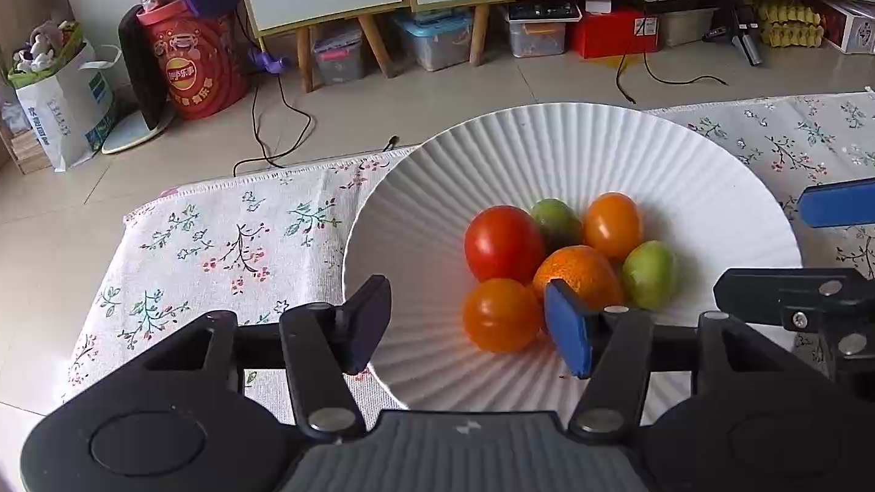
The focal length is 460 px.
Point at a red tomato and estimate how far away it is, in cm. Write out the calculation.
Location: (504, 243)
Opposite edges: (464, 242), (543, 246)
Size in pixels = sqrt((543 - 464)**2 + (246 - 242)**2) = 79 px
Actual size ~ 3.4 cm
Distance from the camera = focal length * actual size / size in pixels = 460 * 3.4 / 79 = 19.8 cm
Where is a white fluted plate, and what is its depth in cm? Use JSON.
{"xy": [695, 156], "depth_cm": 22.7}
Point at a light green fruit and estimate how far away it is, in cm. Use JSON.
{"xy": [651, 273], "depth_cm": 17.8}
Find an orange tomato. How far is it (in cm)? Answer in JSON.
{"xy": [613, 224], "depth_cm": 20.3}
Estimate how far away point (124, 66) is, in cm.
108.2
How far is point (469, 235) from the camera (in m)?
0.20
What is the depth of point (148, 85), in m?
0.97
